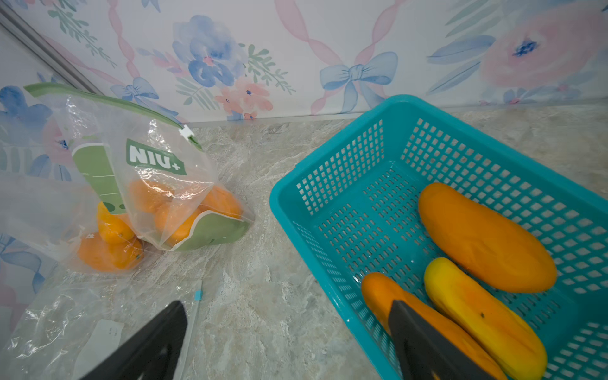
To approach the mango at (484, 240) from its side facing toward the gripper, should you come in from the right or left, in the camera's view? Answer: Left.
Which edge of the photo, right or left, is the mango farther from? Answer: Left.
